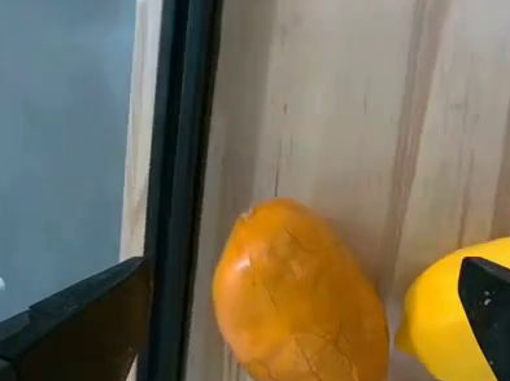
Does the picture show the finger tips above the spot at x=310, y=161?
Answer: no
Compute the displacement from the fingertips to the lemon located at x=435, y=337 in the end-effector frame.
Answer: 0.046 metres right, then 0.037 metres down, then 0.024 metres forward
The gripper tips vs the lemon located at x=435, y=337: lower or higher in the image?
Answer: higher
